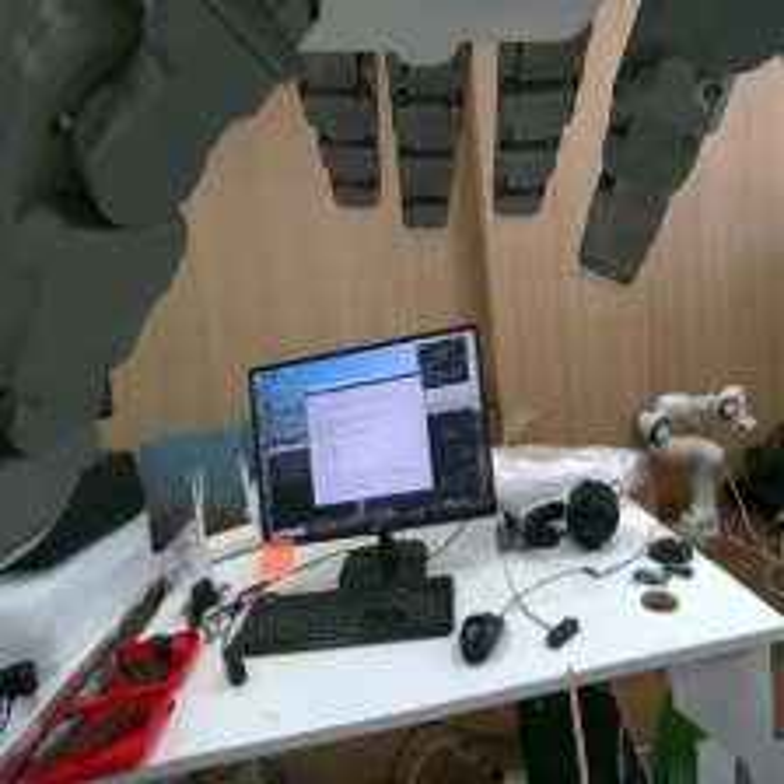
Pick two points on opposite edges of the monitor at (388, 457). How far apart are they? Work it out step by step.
Real size ≈ 52.1 cm
Edge pixels: (260, 471), (486, 448)
Apparent size = √((486 - 260)² + (471 - 448)²) = 227 px
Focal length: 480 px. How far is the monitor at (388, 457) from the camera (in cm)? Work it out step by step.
Depth = focal length · real size / apparent size = 480 · 52.1 / 227 = 110.2 cm
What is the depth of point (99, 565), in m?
1.127
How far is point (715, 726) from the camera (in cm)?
77.5
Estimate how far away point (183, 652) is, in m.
0.921
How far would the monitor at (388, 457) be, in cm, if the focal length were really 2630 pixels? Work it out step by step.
Depth = focal length · real size / apparent size = 2630 · 52.1 / 227 = 603.6 cm
